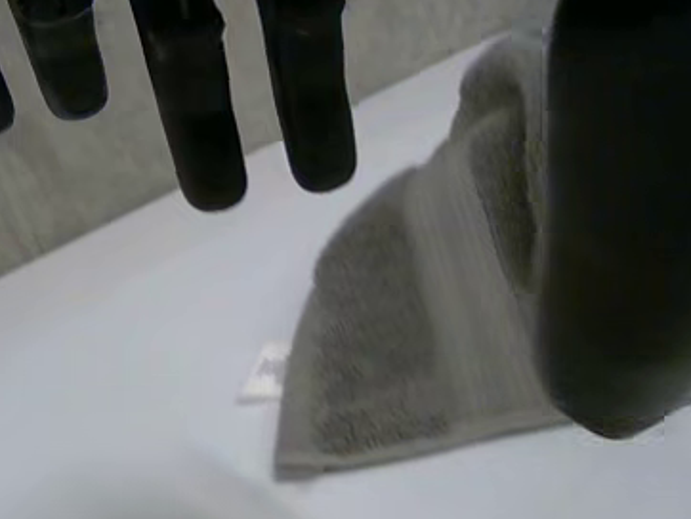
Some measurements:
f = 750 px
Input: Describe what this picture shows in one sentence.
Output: Black gripper fingers hang over a grey towel with a small white tag, lying on a smooth white surface with a mottled grey-beige area behind it.
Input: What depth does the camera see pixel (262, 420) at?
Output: 12.1 in
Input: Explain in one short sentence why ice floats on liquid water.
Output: Ice is less dense than liquid water because water expands as it freezes.
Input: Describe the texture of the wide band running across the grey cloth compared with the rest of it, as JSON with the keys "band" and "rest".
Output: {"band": "smooth, finely ribbed weave", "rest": "fuzzy, looped pile"}
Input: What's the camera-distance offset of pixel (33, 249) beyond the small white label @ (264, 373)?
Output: 11.9 in
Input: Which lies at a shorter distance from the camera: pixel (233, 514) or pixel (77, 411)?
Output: pixel (233, 514)
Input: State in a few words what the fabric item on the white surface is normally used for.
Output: Drying hands or body
